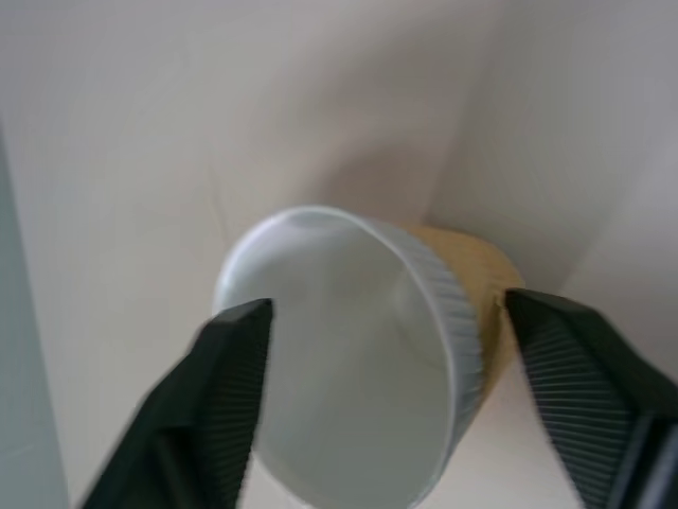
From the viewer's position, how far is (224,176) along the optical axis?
9.92 inches

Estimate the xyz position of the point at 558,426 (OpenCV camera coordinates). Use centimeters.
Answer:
(4.3, 3.4, 8.1)

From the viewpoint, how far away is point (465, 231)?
16.1cm

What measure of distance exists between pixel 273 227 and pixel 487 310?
2.26 inches

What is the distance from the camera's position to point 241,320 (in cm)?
8.3

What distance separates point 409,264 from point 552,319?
0.098 feet

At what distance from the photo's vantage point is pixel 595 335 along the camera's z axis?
73 millimetres

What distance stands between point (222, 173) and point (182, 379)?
0.666 ft

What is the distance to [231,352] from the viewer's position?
2.90 inches

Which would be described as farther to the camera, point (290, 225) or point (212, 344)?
point (290, 225)

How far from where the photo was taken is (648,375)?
6.5 centimetres

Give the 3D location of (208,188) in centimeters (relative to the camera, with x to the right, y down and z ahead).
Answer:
(-8.2, -4.3, 26.3)

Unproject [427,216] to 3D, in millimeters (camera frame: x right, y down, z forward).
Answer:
(36, -16, 171)

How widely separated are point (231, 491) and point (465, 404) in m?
0.05

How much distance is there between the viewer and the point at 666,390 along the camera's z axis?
0.205 ft

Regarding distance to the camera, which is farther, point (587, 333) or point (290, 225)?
point (290, 225)

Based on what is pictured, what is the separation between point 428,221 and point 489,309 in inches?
2.77

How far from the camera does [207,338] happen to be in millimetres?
76

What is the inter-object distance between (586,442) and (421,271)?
0.04 m

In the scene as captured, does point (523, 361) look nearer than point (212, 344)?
No

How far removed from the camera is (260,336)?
92mm
